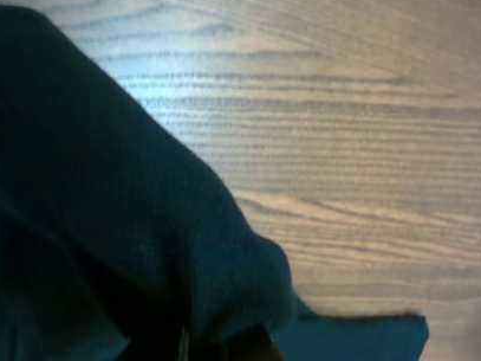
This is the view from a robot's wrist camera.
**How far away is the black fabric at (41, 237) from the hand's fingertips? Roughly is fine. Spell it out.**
seventeen centimetres

